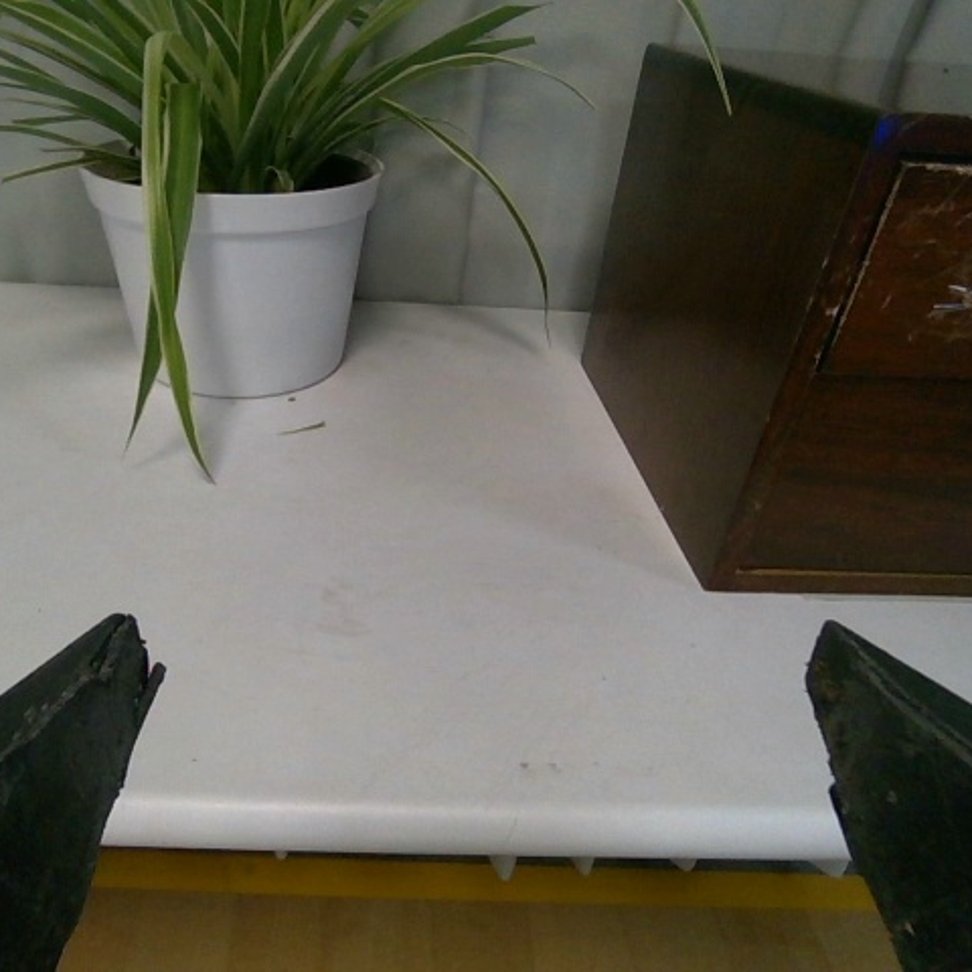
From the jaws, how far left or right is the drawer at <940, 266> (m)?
My estimate is 0.190 m to the right.
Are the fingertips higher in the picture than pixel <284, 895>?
Yes.
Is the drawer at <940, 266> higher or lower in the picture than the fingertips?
In the picture, the drawer at <940, 266> appears higher than the fingertips.
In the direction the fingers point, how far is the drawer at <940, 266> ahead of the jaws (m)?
Approximately 0.215 m.
